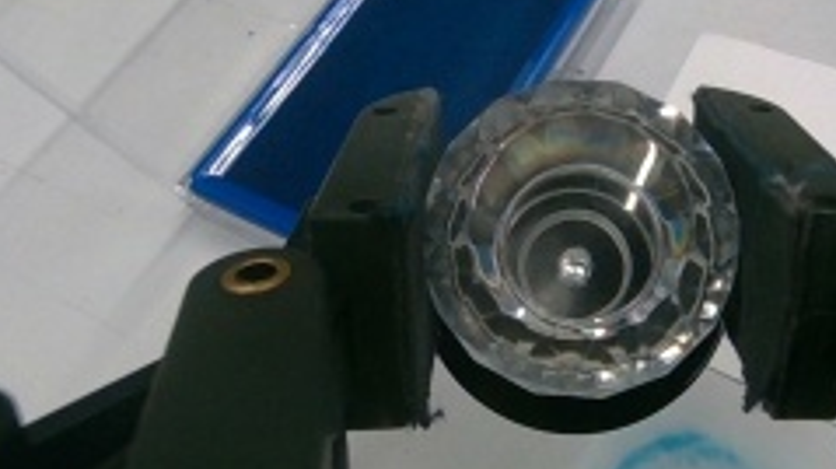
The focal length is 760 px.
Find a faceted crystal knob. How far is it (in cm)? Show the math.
Pixel: (582, 225)
Edge pixels: (582, 82), (582, 397)
Size in pixels = 397 - 82 = 315 px
True size ~ 3.8 cm
Depth = focal length * true size / size in pixels = 760 * 3.8 / 315 = 9.2 cm
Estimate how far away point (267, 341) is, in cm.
6.8
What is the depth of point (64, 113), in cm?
27.2
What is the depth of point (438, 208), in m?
0.093
